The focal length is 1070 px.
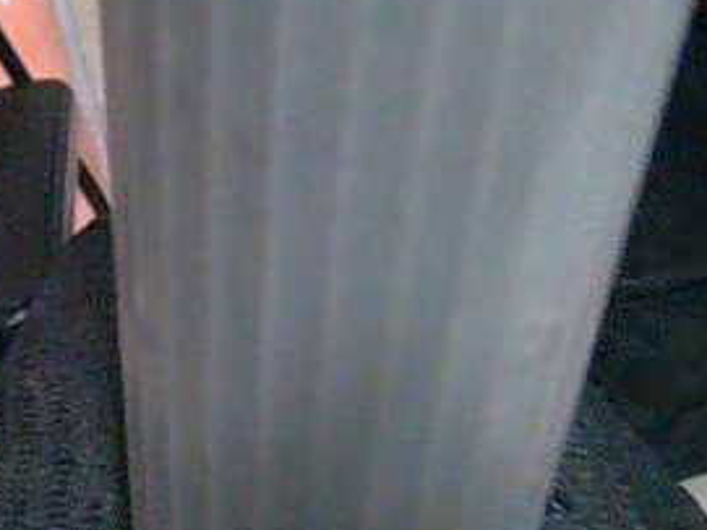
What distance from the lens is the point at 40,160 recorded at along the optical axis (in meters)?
0.87

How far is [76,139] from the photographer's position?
0.92 metres

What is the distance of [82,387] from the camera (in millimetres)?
65

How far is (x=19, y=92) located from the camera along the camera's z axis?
96.7 centimetres
